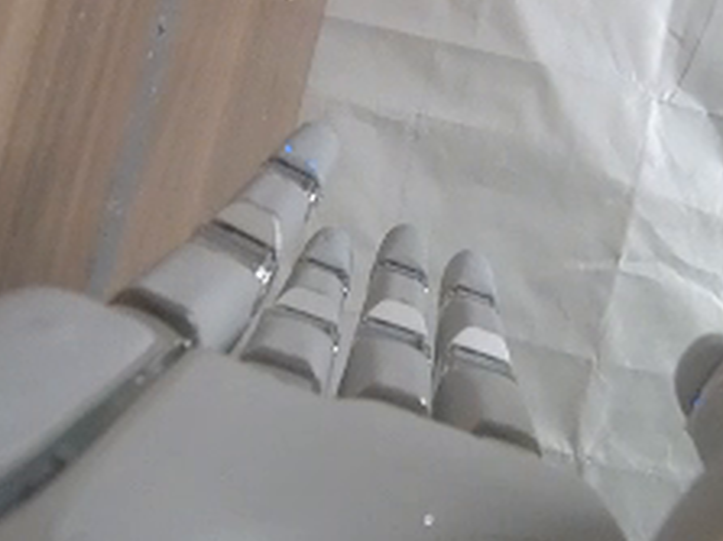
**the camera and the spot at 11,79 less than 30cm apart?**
yes

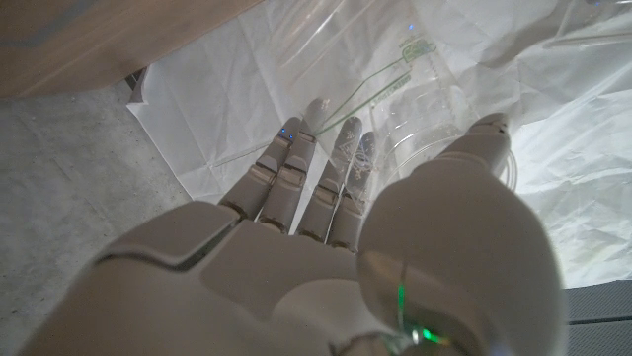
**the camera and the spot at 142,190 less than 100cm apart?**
yes

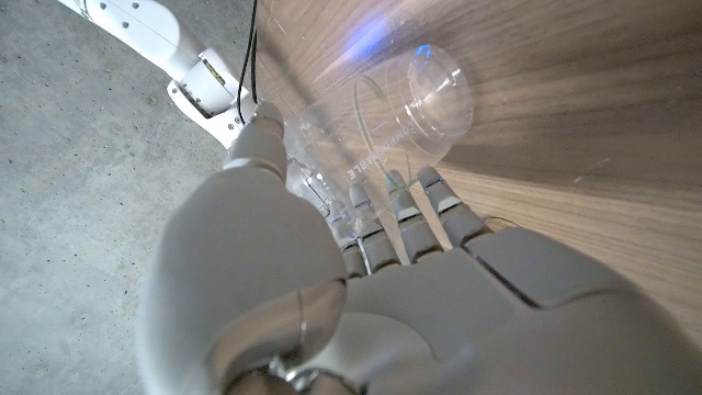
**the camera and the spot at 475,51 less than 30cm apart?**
yes

